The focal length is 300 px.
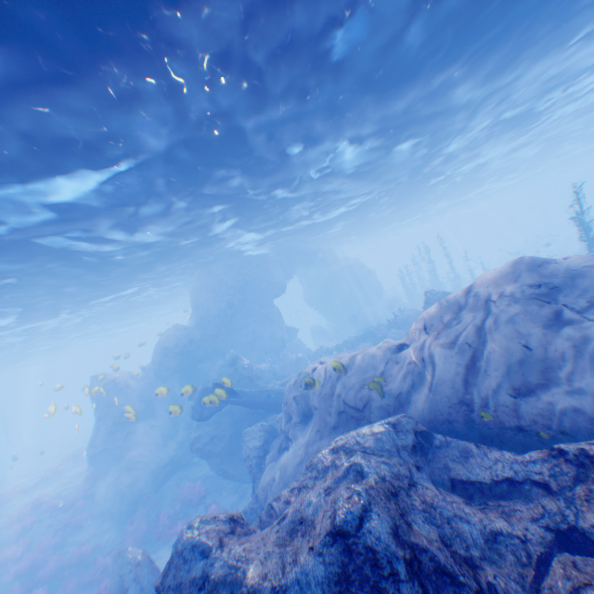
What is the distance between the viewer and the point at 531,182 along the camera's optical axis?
55.7 metres

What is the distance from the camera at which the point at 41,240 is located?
480 inches

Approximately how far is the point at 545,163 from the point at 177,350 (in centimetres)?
5120

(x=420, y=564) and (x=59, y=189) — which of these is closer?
(x=420, y=564)

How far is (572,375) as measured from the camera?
17.6 feet

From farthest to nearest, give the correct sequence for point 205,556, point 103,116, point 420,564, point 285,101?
point 285,101 → point 103,116 → point 205,556 → point 420,564

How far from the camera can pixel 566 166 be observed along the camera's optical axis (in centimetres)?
5181

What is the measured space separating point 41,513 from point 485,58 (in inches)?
1357

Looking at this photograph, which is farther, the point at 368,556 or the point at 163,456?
the point at 163,456

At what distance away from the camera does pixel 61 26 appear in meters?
5.29

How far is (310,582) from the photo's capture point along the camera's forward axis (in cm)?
366

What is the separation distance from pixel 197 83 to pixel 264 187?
25.0ft

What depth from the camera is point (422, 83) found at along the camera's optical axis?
11.1 m

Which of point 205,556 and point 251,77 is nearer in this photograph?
point 205,556

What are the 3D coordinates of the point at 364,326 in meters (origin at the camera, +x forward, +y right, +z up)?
(38.91, 8.81, -3.83)

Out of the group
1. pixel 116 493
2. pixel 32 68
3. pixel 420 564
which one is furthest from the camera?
pixel 116 493

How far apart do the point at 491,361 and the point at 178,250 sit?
18475 mm

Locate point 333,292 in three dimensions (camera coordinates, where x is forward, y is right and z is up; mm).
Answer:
(40344, 4980, 567)

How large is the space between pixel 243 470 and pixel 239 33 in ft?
59.8

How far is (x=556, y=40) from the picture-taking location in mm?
11570

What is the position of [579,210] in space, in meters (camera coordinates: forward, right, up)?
(15.27, 14.53, 4.46)

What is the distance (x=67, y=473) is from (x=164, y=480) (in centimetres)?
1311

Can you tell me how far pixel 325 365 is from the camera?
35.0 feet
